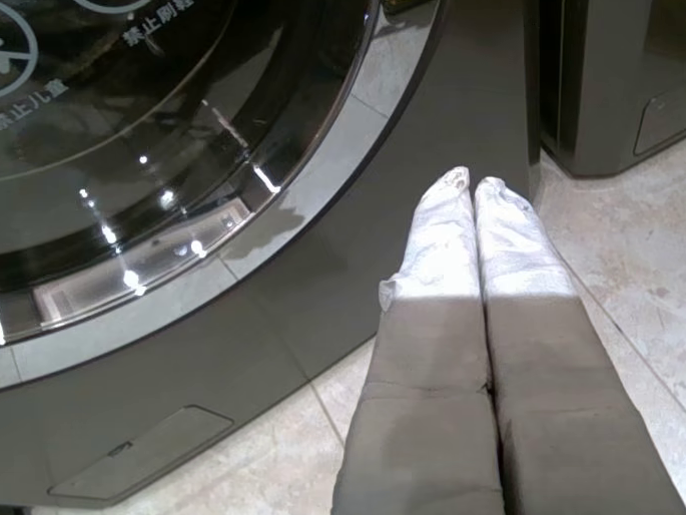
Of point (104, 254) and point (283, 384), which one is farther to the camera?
point (283, 384)

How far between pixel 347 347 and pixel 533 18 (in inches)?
16.82

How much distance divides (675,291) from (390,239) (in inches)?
14.67

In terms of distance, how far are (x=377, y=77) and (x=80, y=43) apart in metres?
0.194

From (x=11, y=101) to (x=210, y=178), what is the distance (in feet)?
0.450

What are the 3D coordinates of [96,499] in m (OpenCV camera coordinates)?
(-0.270, 0.268, 0.753)

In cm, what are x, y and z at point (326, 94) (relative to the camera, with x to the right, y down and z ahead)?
(-0.9, -11.0, 43.8)

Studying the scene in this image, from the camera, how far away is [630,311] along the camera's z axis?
744mm

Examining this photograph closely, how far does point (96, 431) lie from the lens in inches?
24.12

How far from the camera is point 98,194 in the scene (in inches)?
16.18

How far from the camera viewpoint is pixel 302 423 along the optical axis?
2.664ft

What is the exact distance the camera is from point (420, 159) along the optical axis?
0.557 m

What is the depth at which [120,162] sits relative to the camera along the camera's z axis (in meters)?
0.402

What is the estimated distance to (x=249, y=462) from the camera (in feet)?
2.666

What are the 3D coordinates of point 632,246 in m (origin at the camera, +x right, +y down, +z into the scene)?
(0.362, -0.013, 0.774)

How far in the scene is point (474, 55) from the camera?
496mm

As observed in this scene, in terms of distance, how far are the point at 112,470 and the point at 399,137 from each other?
46.5 cm

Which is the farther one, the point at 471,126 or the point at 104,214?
the point at 471,126

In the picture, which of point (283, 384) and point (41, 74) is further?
point (283, 384)

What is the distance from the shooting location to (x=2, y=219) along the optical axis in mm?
388

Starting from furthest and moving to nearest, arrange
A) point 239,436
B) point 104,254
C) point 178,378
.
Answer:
point 239,436 > point 178,378 > point 104,254

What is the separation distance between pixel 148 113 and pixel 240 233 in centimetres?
12.4

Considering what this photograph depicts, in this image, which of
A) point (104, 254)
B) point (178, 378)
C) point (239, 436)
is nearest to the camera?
point (104, 254)
